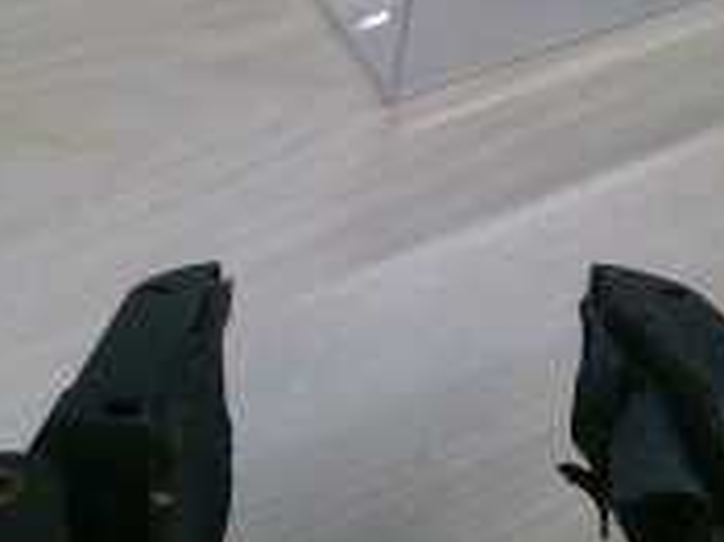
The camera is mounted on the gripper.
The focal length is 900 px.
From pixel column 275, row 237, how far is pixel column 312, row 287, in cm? roughly 1.3 centimetres
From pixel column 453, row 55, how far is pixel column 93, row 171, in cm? roughly 7.6 centimetres
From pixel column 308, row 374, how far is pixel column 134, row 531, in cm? roughly 8.3 centimetres
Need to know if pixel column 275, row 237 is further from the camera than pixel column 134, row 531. yes
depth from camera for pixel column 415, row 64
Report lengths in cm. roughly 18.2 centimetres
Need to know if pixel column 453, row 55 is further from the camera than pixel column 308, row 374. yes
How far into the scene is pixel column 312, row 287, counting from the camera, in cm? roughly 16.4 centimetres
